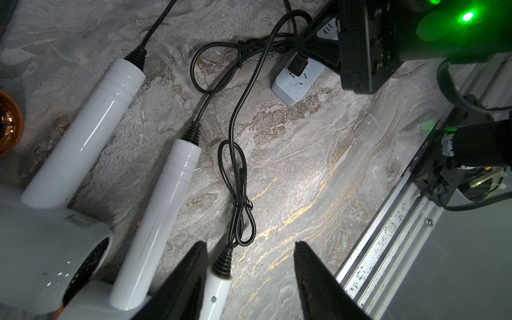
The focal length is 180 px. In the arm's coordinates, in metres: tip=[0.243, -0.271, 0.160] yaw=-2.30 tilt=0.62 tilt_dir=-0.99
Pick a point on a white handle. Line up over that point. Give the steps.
White handle: pixel (139, 266)
Going straight down, the gripper lands at: (232, 207)
Gap right in the picture: about -0.096 m
Gap up in the picture: about -0.047 m
Picture right, in the arm's axes = (cos(yaw), sin(yaw)) = (cos(-2.30), sin(-2.30)) = (-0.666, -0.746)
Picture up, in the arm's axes = (-sin(yaw), cos(yaw)) = (0.746, -0.666)
Move = gap right * picture right + gap up * picture up = -0.096 * (-0.666, -0.746) + (-0.047) * (0.746, -0.666) = (0.029, 0.103) m
New position = tip + move = (0.243, -0.271) + (0.029, 0.103) = (0.272, -0.168) m
Distance to move = sqrt(0.029^2 + 0.103^2) = 0.107 m
Lined up before moving (within 0.02 m)? 0.107 >= 0.02, so no
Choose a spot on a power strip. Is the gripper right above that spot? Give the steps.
Power strip: pixel (290, 87)
Going straight down, the gripper lands at: (232, 207)
Gap right in the picture: about 0.073 m
Gap up in the picture: about 0.147 m
Picture right, in the arm's axes = (cos(yaw), sin(yaw)) = (cos(-2.30), sin(-2.30)) = (-0.666, -0.746)
Picture up, in the arm's axes = (-sin(yaw), cos(yaw)) = (0.746, -0.666)
Move = gap right * picture right + gap up * picture up = 0.073 * (-0.666, -0.746) + 0.147 * (0.746, -0.666) = (0.061, -0.152) m
New position = tip + move = (0.243, -0.271) + (0.061, -0.152) = (0.304, -0.423) m
Distance to move = sqrt(0.061^2 + (-0.152)^2) = 0.164 m
Lined up (within 0.02 m)? 0.164 >= 0.02, so no
